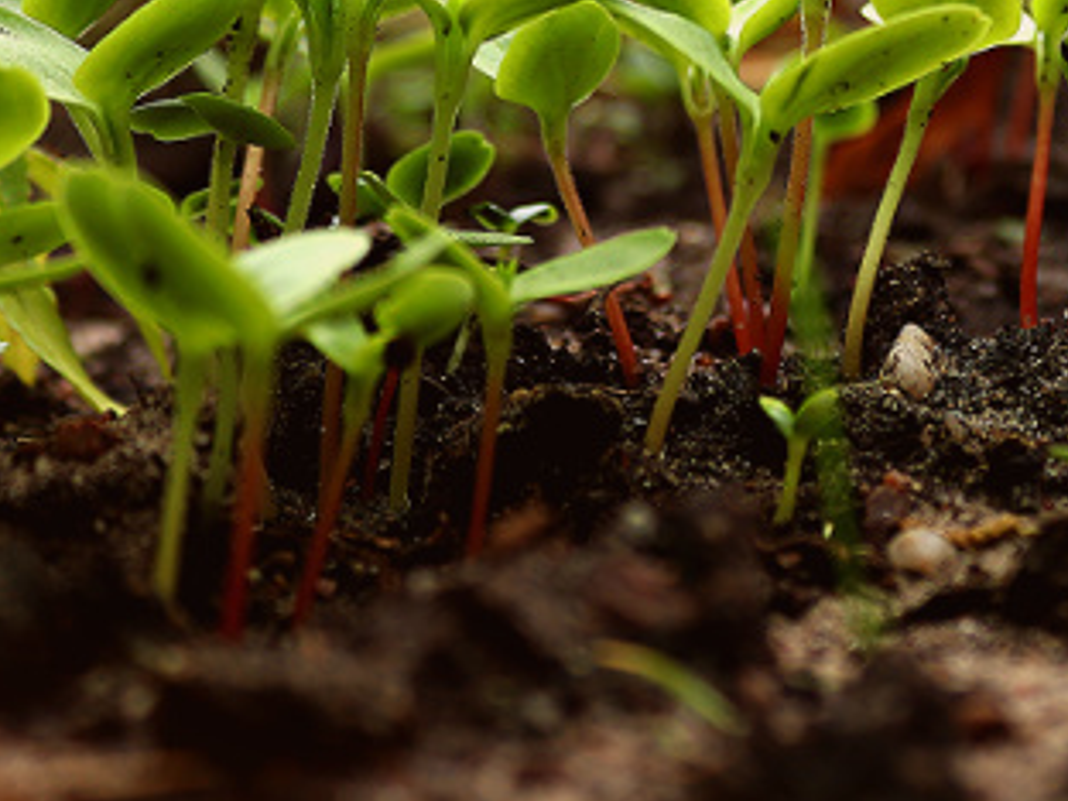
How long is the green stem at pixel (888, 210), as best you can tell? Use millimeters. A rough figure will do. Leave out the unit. 36
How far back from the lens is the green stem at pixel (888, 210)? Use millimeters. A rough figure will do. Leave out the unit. 274
